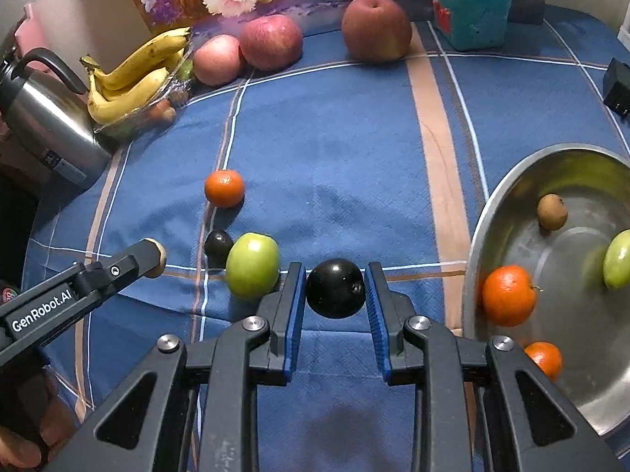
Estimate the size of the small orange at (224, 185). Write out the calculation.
Actual span: about 3.4 cm
Opposite edges: (224, 169), (224, 208)
Apparent span = 208 - 169 = 39 px
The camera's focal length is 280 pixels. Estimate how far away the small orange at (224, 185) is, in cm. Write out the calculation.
Distance = focal length * actual span / apparent span = 280 * 3.4 / 39 = 24.4 cm
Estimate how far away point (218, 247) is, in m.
0.215
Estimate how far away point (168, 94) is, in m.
0.295
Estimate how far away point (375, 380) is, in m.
0.160
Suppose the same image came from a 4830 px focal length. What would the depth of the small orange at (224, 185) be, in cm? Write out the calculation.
Distance = focal length * actual span / apparent span = 4830 * 3.4 / 39 = 421.1 cm
